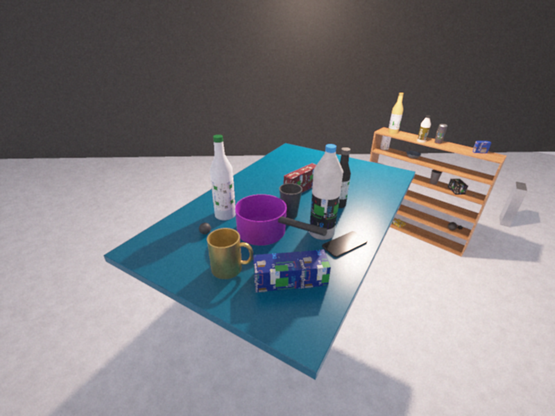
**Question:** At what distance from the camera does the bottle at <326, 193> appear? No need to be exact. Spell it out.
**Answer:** Ninety-four centimetres

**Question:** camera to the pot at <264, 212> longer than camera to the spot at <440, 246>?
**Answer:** No

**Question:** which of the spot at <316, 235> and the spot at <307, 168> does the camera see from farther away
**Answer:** The spot at <307, 168>

